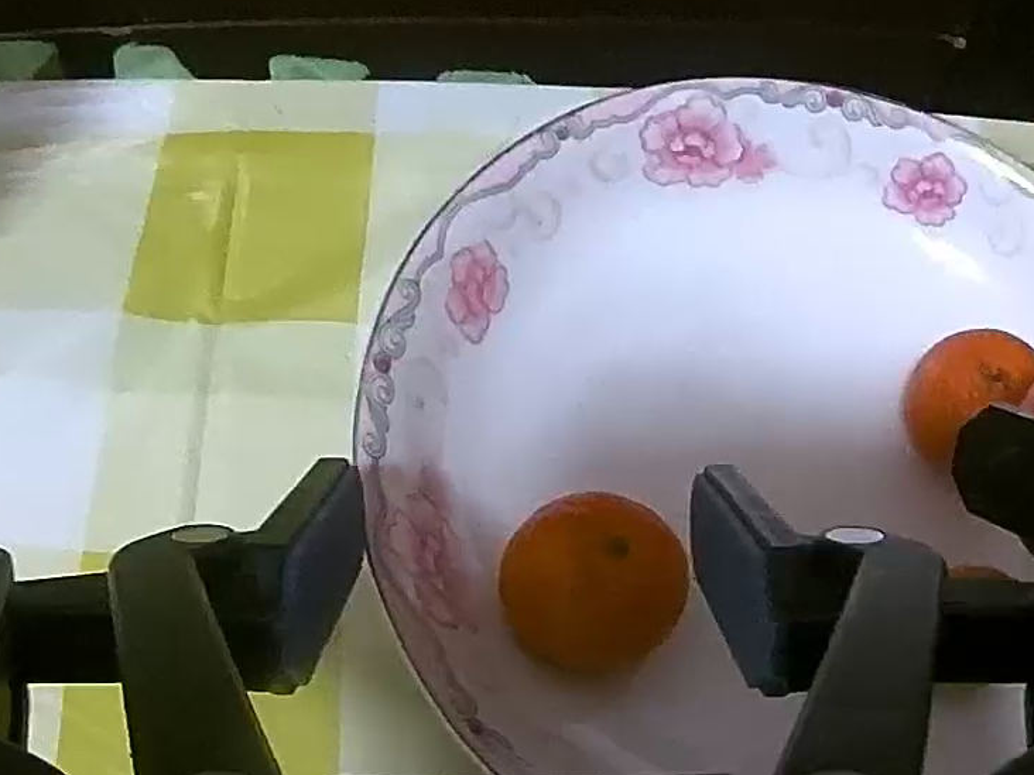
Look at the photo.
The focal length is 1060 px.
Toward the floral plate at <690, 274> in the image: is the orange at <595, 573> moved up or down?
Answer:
up
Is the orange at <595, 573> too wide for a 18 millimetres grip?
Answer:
yes
